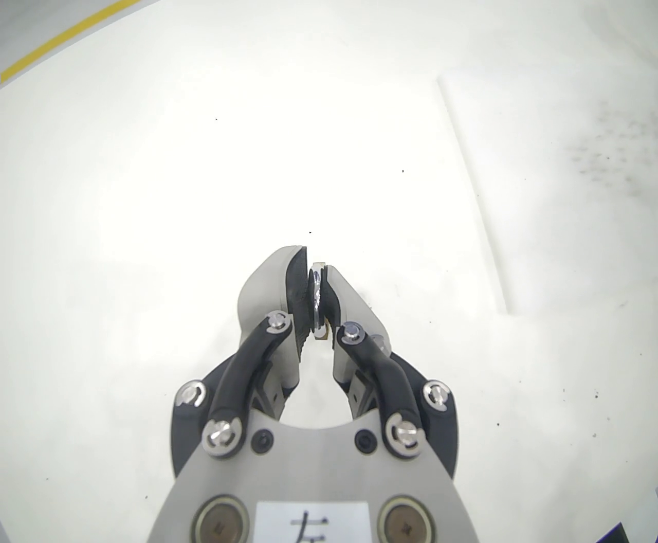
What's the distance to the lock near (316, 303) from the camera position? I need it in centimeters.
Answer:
~10.9 cm
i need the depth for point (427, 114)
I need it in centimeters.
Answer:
~18.8 cm
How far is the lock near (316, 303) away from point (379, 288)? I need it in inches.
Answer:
~3.1 in
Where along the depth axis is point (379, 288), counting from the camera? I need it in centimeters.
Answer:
~17.3 cm
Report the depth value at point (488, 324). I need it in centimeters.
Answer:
~17.0 cm
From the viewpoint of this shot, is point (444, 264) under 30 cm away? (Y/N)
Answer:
Y
